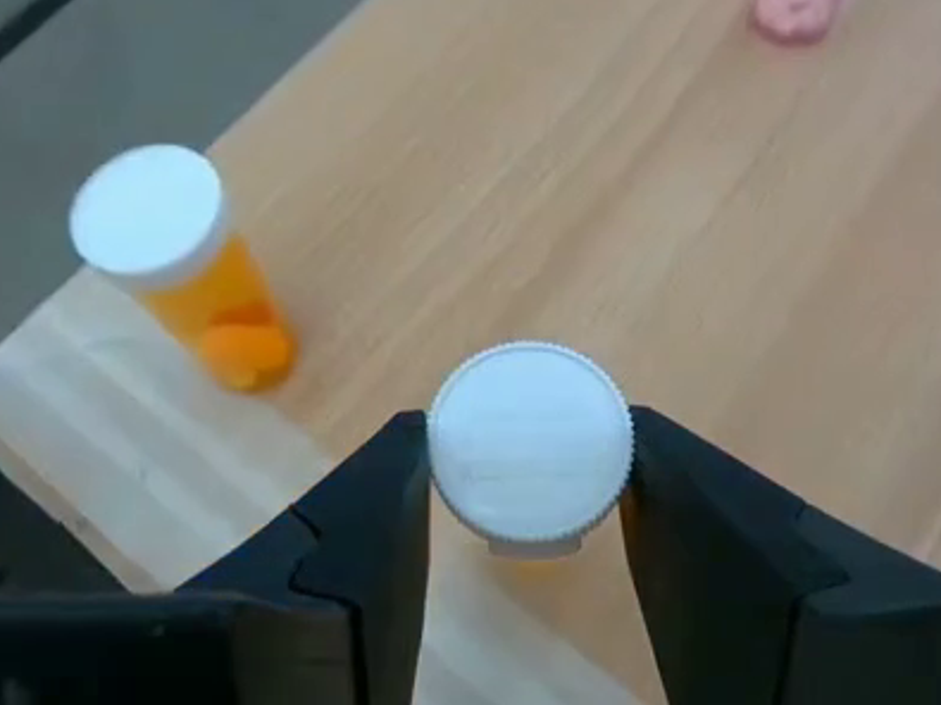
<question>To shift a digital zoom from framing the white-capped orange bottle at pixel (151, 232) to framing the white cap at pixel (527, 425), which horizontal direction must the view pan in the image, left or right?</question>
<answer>right</answer>
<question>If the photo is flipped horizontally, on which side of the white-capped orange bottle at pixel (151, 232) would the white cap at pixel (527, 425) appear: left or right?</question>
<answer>left</answer>
